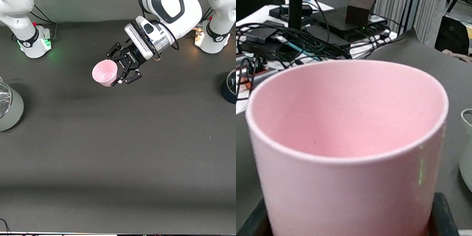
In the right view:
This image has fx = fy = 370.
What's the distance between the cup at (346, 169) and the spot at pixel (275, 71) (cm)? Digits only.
94.8
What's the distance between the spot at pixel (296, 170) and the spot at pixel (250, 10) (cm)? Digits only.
99.1
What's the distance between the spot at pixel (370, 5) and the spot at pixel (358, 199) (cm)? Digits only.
128.3
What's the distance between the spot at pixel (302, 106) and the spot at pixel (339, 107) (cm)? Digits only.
1.7
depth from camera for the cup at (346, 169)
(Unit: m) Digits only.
0.097
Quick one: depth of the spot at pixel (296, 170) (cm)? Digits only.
10.1
